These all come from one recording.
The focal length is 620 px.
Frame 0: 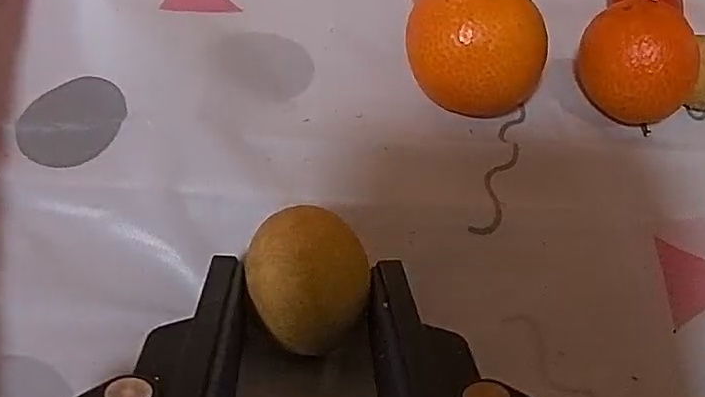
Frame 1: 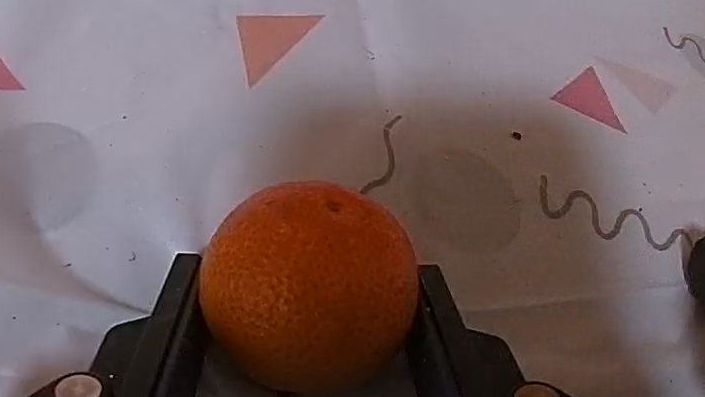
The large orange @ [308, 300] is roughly 3.7 cm across.
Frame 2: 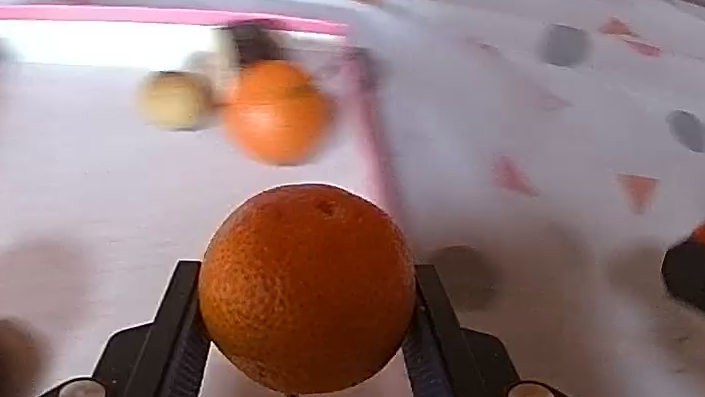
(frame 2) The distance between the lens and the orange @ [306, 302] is 9.4 cm.
